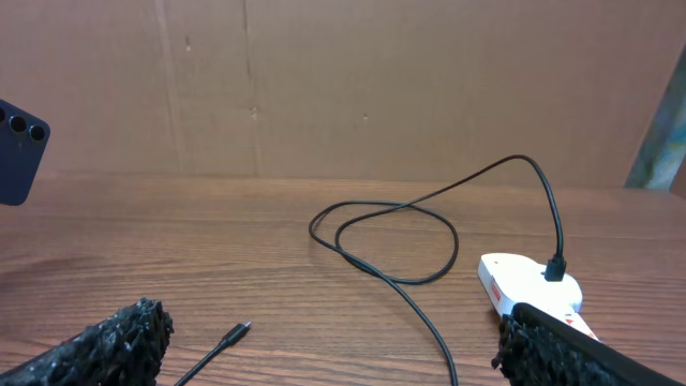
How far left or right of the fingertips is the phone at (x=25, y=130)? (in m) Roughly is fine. It comes to 0.28 metres to the left.
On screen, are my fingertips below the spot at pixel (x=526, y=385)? No.
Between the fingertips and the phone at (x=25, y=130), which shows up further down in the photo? The fingertips are further down in the photo.
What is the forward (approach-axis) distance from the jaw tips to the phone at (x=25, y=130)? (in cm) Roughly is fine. Estimated 22 centimetres.
